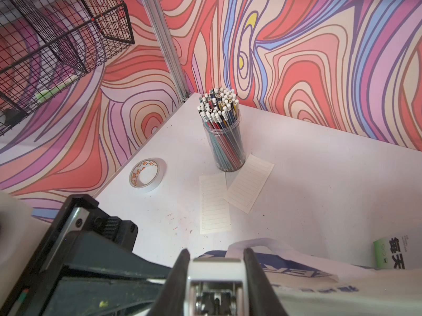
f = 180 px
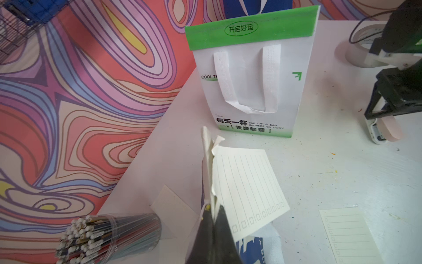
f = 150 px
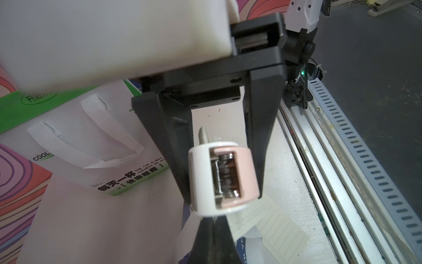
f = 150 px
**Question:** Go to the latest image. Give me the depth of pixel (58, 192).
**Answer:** Roughly 427mm

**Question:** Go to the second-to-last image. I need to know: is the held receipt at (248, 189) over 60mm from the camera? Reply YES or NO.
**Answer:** YES

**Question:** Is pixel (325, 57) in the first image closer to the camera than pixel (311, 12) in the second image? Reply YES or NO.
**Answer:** NO

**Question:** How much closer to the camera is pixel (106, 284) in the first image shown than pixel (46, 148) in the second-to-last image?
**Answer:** 244mm

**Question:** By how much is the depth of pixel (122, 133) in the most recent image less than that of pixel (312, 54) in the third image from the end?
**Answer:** 157mm

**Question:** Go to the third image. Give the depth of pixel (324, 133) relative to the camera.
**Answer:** Roughly 360mm

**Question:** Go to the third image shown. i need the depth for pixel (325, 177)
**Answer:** Roughly 317mm

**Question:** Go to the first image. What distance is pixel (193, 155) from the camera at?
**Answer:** Roughly 533mm

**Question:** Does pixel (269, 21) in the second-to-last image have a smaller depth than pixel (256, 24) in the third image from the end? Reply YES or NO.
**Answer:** YES

